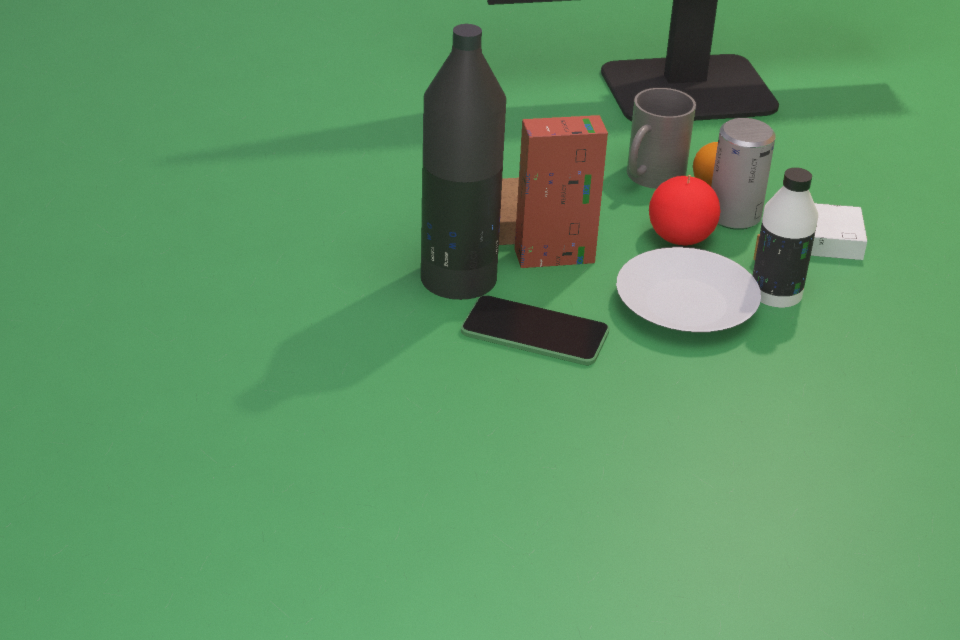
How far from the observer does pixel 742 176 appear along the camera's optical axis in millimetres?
1816

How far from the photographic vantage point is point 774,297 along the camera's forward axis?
173.3 centimetres

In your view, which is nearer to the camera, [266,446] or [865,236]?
[266,446]

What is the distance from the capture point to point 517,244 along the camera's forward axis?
5.878ft

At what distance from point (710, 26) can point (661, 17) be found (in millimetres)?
244

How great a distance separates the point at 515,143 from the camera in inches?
79.20

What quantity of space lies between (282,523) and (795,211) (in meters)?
0.656

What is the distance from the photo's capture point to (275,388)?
159.2cm

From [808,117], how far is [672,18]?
0.754 ft

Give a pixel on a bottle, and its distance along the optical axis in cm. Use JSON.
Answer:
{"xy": [462, 172], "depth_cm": 162.8}

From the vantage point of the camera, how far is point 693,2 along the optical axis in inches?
81.50

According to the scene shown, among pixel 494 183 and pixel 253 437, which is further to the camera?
pixel 494 183

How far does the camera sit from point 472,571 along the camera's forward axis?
1394mm

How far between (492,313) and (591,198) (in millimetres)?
178

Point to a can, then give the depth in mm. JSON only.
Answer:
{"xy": [742, 171], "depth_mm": 1812}

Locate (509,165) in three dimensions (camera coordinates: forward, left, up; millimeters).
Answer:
(1967, -38, 198)

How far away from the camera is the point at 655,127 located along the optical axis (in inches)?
74.17

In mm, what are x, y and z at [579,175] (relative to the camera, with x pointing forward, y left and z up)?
(1718, -111, 162)
